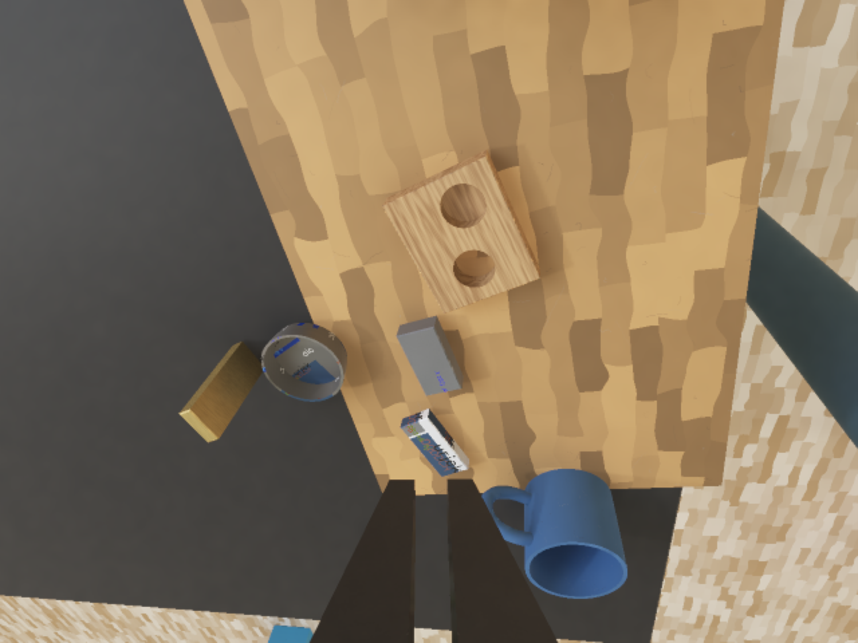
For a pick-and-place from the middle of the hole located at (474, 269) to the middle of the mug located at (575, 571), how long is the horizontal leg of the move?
Approx. 23.2 centimeters.
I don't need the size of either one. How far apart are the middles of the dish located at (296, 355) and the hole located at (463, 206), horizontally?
Approx. 16.5 centimeters.
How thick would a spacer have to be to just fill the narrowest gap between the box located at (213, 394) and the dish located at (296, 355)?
Approx. 1.2 centimeters.
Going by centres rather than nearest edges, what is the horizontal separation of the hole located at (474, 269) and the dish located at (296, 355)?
Approx. 14.5 centimeters.
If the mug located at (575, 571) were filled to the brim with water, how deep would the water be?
Approx. 5.8 centimeters.
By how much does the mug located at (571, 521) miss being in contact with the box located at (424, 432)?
Approx. 2.1 centimeters.
